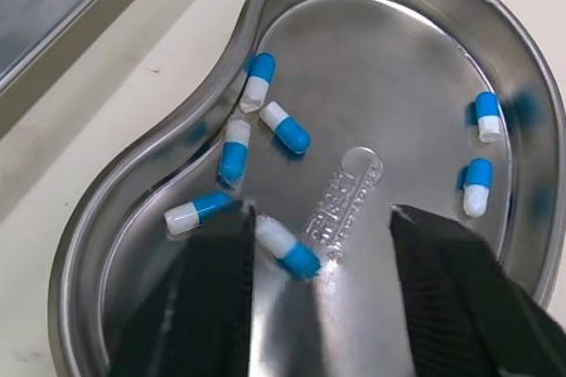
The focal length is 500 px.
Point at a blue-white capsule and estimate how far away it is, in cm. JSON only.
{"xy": [277, 120], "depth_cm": 15.7}
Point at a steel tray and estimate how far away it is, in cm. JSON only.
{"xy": [387, 40], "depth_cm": 18.6}
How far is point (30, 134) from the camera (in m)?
0.15
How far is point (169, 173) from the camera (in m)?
0.14
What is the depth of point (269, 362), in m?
0.14
